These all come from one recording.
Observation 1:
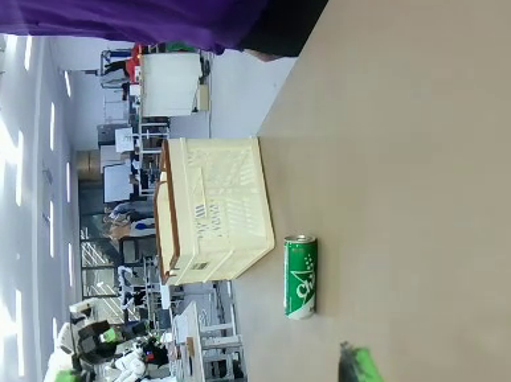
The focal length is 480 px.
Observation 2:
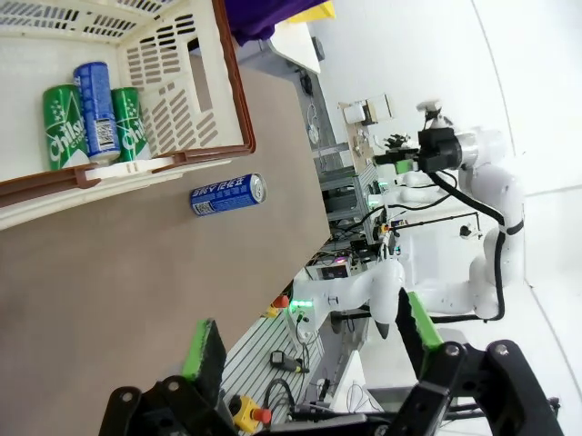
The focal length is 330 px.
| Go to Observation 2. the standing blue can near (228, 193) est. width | 51 mm |
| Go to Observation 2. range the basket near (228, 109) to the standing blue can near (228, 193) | 181 mm |
